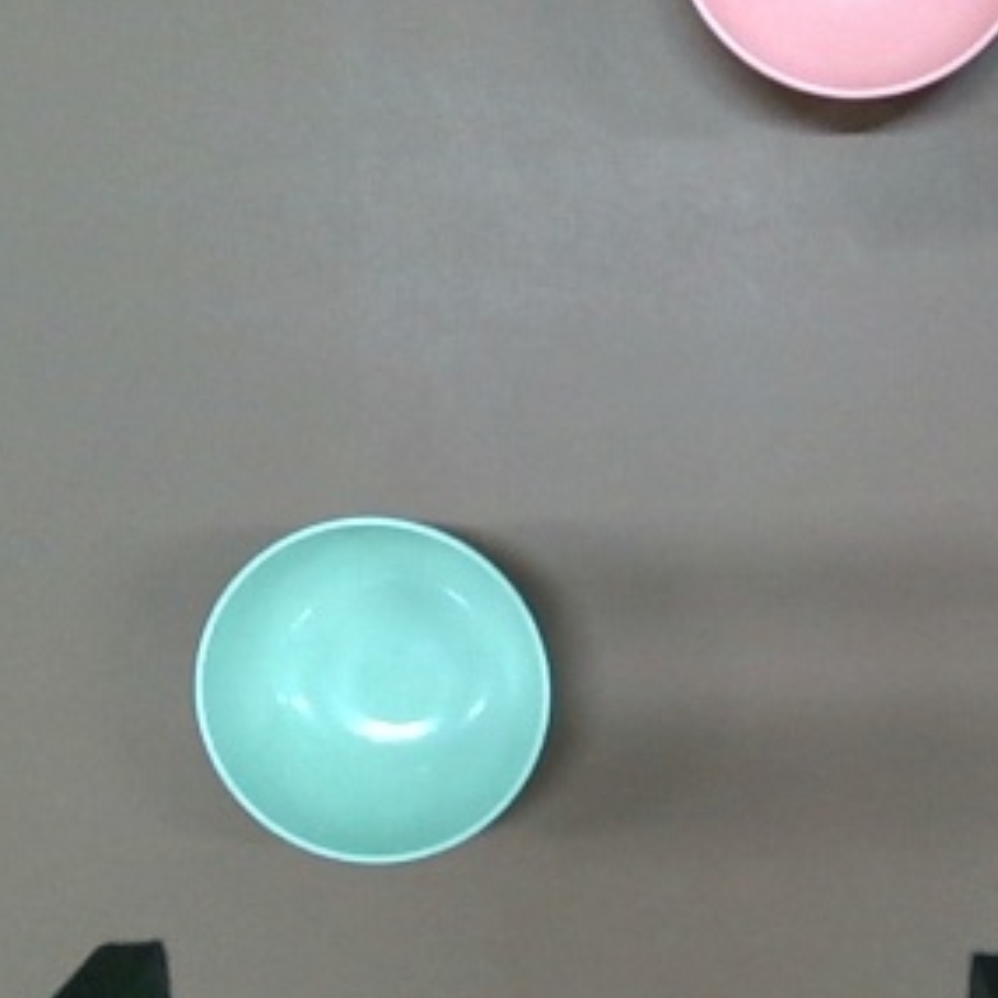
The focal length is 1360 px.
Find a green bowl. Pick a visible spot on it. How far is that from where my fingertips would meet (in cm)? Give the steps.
Where the fingertips would meet: pixel (581, 982), depth ~ 16.4 cm
Green bowl: pixel (369, 660), depth ~ 56.4 cm
Forward = object depth - fingertip depth = 56.4 - 16.4 = 40.0 cm
Right of the fingertips ~ -11.5 cm
Down from the fingertips ~ 1.2 cm
Distance = sqrt(forward**2 + right**2 + down**2) = sqrt(40.0**2 + (-11.5)**2 + 1.2**2) = 41.6 cm
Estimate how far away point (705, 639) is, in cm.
56.6
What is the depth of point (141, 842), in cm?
57.9
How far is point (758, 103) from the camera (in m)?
0.54
